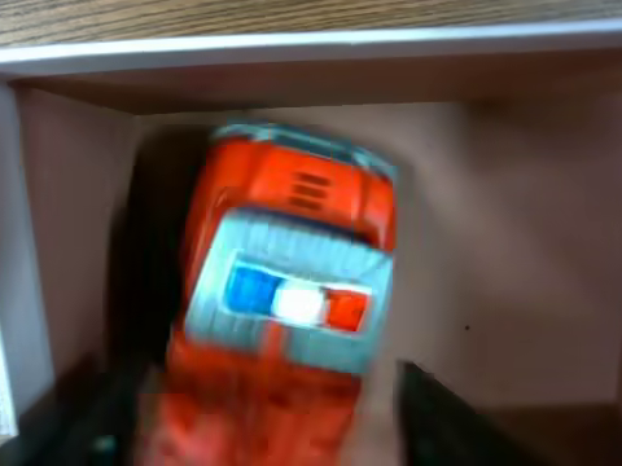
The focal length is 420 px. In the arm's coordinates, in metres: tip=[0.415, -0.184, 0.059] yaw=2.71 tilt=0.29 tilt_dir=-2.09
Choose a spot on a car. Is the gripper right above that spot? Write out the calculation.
Car: pixel (288, 259)
Spot straight below the gripper: (265, 382)
Offset right in the picture ≈ 0.005 m
Offset up in the picture ≈ 0.028 m
Picture right, in the arm's axes = (cos(yaw), sin(yaw)) = (cos(2.71), sin(2.71)) = (-0.908, 0.418)
Picture up, in the arm's axes = (-sin(yaw), cos(yaw)) = (-0.418, -0.908)
Move = offset right · picture right + offset up · picture up = 0.005 · (-0.908, 0.418) + 0.028 · (-0.418, -0.908) = (-0.016, -0.023) m
Goal = tip + move = (0.415, -0.184) + (-0.016, -0.023) = (0.399, -0.207) m
Length of the move = √((-0.016)² + (-0.023)²) = 0.028 m
Lined up (within 0.02 m)? 0.028 ≥ 0.02, so no
